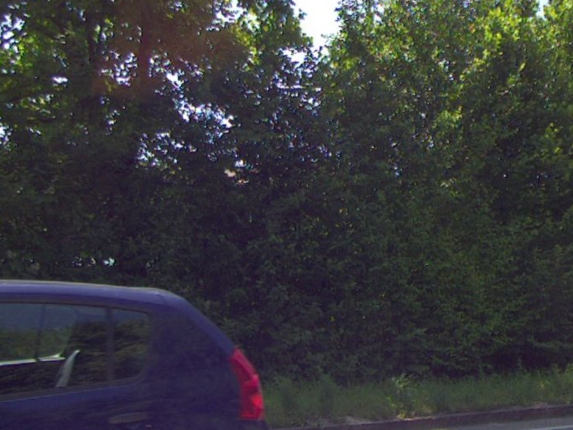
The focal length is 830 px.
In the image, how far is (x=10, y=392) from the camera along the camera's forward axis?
3.68m

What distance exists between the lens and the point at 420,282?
13276 millimetres

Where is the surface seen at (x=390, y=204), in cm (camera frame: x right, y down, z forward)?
(171, -15, 1375)

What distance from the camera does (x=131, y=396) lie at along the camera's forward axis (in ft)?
12.9

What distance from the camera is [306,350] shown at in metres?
4.53

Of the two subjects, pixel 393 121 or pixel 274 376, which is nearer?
pixel 274 376

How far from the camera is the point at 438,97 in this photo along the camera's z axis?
48.5 ft

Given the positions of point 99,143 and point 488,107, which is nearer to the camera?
point 99,143

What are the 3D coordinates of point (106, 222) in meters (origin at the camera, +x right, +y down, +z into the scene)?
(-2.47, 0.10, 11.26)

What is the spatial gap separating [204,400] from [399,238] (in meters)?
9.58

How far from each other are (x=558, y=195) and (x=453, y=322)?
374 centimetres

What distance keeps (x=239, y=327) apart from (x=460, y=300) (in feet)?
29.0

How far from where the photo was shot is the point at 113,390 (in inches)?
153

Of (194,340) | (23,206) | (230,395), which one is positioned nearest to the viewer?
(230,395)

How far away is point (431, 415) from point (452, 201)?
5737 mm

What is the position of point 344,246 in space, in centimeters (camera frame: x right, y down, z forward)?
(89, 47, 1276)

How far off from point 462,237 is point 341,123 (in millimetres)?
2938

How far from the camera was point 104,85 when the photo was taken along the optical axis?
11.9m

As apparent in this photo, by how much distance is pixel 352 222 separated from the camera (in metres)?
13.3

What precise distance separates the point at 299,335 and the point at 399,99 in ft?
34.5

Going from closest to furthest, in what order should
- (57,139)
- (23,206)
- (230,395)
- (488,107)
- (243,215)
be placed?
(230,395) < (23,206) < (57,139) < (243,215) < (488,107)

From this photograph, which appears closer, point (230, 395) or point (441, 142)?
point (230, 395)

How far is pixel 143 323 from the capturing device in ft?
13.5
